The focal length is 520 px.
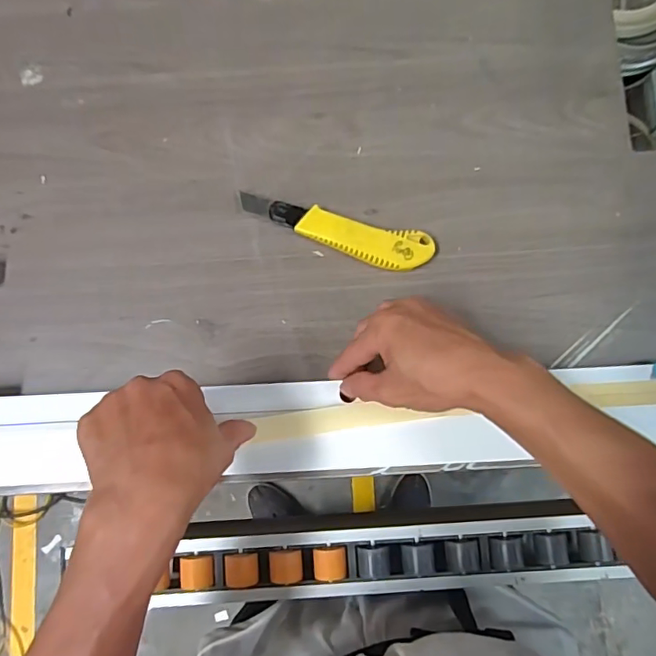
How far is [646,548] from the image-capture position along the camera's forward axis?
292 mm

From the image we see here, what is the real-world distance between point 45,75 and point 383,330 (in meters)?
0.412

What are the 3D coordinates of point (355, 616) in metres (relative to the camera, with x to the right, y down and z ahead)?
(0.023, 0.237, 0.410)

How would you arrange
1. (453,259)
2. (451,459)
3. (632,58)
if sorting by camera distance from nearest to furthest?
(451,459), (453,259), (632,58)

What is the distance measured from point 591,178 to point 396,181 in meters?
0.175

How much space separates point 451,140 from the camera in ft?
1.617

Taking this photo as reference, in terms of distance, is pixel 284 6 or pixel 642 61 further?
pixel 642 61

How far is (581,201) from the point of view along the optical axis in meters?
0.479

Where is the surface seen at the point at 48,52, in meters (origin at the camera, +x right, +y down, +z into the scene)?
(-0.262, -0.258, 0.513)

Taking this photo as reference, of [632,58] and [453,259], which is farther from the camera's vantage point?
[632,58]

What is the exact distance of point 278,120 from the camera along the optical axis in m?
0.504

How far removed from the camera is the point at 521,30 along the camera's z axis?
1.685ft

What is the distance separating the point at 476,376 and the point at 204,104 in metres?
0.366

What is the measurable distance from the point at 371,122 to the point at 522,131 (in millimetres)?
138

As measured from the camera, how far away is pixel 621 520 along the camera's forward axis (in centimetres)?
29.8

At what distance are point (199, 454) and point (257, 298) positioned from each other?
192 millimetres

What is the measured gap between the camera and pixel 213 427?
12.95 inches

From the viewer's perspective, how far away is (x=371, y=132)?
49.6 centimetres

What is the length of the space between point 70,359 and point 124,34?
1.026ft

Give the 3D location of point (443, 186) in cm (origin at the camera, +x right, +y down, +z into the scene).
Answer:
(10.6, -12.8, 48.8)

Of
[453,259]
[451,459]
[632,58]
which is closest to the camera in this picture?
[451,459]

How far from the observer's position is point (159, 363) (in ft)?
1.482

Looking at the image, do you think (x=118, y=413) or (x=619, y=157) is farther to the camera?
(x=619, y=157)
